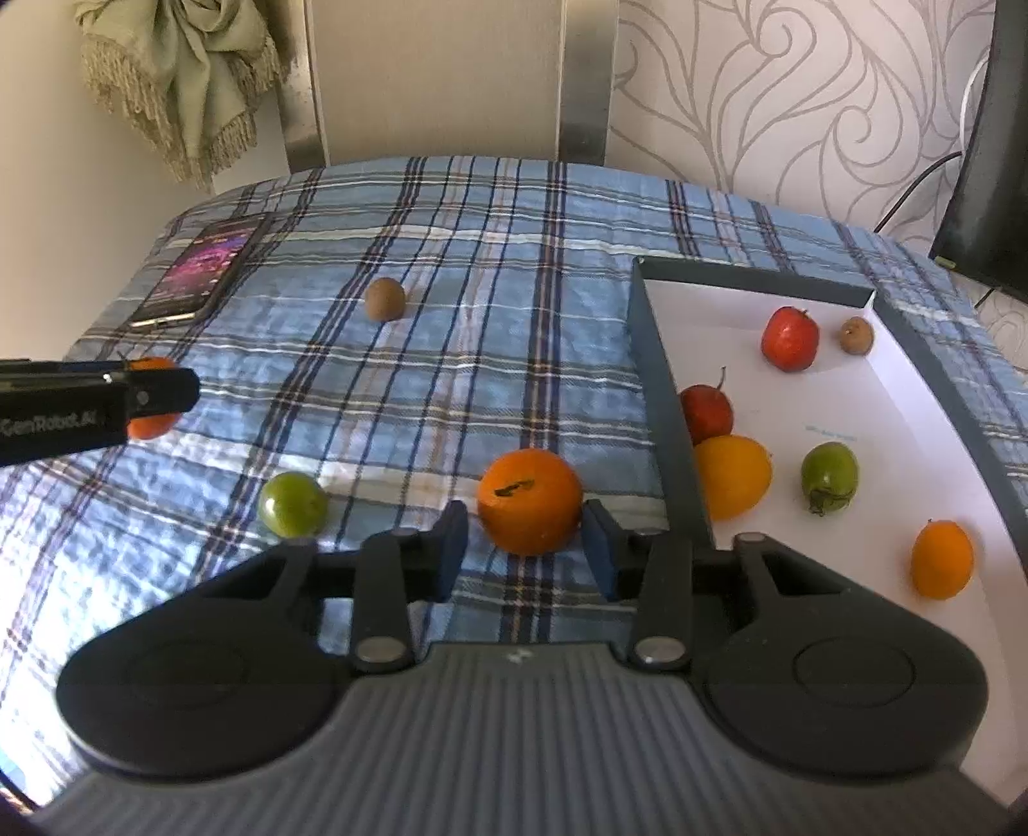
**Suppose the brown kiwi doesn't move. Would the green fruit seen at x=293, y=503 have to travel farther from the camera or closer to the camera to reach it?**
farther

**In the robot's view, is the brown kiwi narrower than 37 mm?**
yes

**the move from the green fruit seen at x=293, y=503 to the dark-walled white box seen at x=662, y=386 in camera left/right, up/down, forward/back? Use millimeters.**
141 mm to the right, 44 mm up, 24 mm forward

**For a robot that picked up the dark-walled white box seen at x=662, y=386, which way would it carry it to reach the brown kiwi, left or right in the frame?**
left

